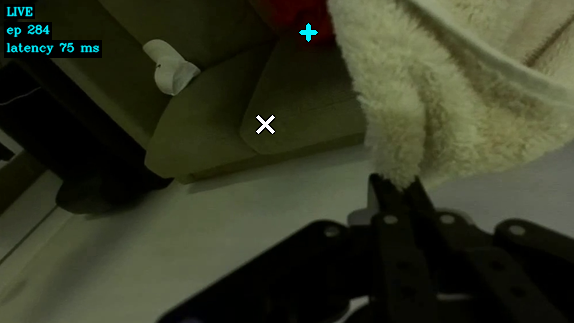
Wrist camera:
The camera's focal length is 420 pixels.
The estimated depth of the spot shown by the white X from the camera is 3.7 ft.
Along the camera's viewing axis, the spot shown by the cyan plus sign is 3.3 ft out.
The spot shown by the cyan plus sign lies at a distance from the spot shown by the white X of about 0.9 ft.
